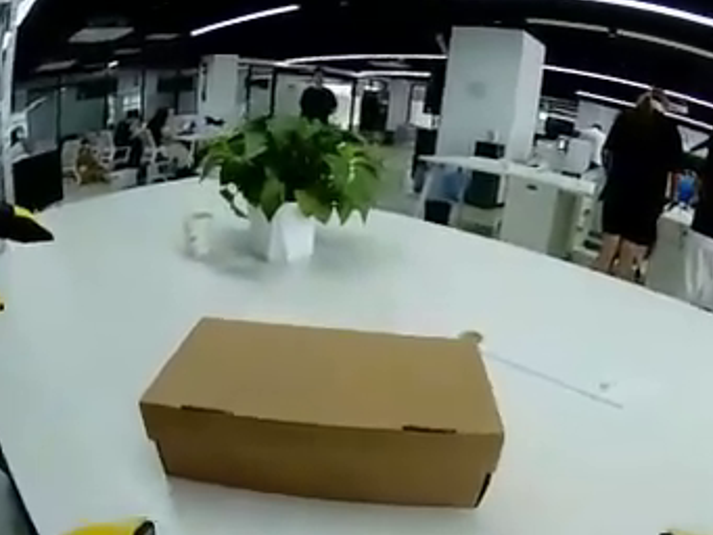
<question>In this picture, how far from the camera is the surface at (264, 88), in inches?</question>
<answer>Roughly 240.9 in.</answer>
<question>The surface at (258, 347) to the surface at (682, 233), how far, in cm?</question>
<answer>Estimated: 298.1 cm.</answer>
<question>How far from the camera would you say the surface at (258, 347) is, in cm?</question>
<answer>About 41.4 cm.</answer>
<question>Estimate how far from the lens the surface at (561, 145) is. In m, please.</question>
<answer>5.255 m, roughly.</answer>
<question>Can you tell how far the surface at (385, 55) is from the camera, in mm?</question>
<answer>5859 mm, roughly.</answer>
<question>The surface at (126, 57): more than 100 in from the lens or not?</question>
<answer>Yes.</answer>
